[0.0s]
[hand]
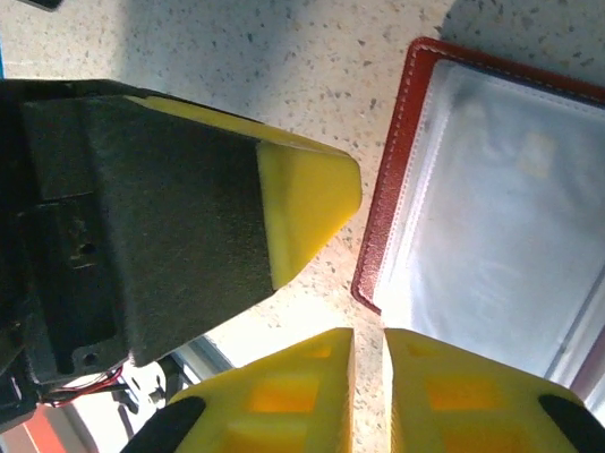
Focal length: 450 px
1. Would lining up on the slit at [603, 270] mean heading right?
yep
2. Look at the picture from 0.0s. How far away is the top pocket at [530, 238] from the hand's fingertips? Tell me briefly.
5.7 centimeters from the fingertips.
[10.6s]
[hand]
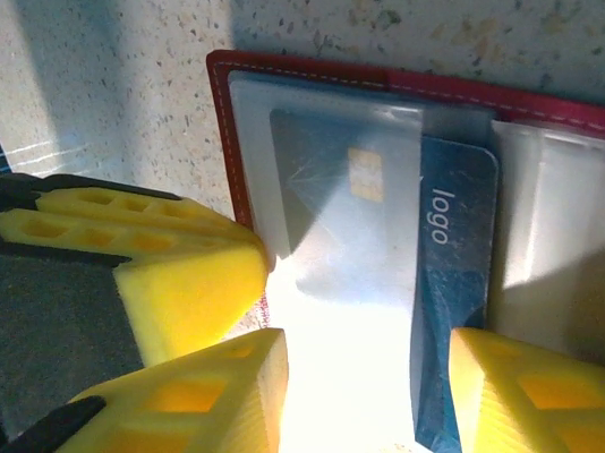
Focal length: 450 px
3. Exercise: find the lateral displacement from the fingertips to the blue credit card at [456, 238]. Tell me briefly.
Estimate: 1.7 centimeters right.
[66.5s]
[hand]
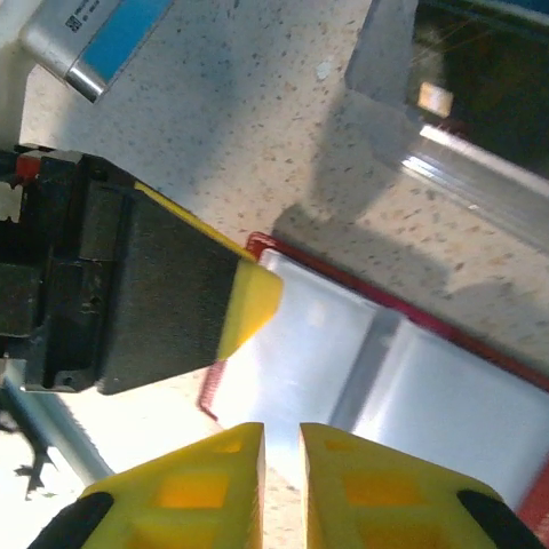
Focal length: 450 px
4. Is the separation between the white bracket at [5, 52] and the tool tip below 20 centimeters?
yep
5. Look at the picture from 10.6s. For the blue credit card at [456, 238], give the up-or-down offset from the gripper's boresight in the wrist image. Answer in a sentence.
Offset is 2.5 centimeters up.
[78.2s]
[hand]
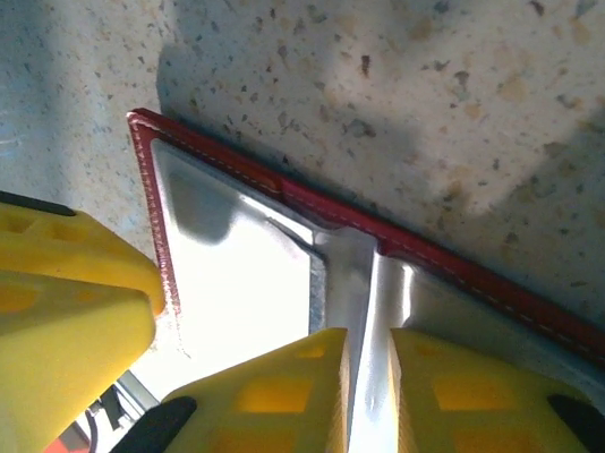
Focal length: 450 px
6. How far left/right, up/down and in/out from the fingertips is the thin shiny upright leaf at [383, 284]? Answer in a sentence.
It's 0.3 centimeters right, 1.7 centimeters up and 0.1 centimeters forward.
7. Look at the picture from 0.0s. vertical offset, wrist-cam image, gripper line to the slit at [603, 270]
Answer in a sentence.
I'd say 0.3 centimeters up.
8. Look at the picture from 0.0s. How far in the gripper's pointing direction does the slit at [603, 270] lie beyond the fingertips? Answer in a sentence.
It's 2.3 centimeters.
